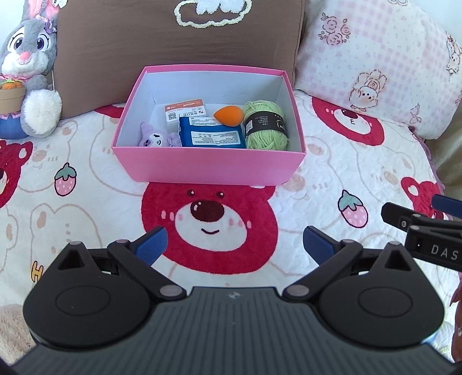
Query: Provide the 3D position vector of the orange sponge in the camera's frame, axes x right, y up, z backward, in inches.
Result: -0.3, 4.5, -15.2
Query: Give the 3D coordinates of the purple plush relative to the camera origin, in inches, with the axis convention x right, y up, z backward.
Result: -5.7, 2.8, -14.5
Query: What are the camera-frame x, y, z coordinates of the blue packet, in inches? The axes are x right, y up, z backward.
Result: -1.5, 2.9, -15.4
